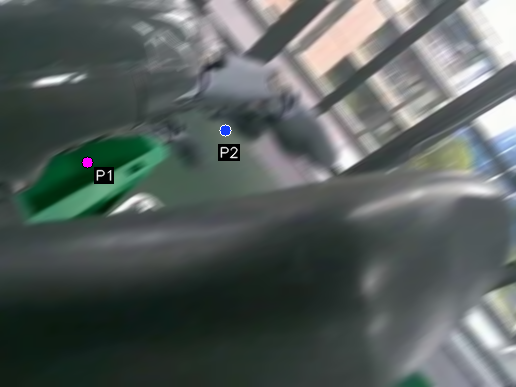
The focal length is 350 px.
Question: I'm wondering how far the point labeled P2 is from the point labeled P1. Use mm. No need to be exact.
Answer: ~348mm

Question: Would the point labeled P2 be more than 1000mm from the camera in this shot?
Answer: no

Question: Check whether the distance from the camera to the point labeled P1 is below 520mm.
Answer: yes

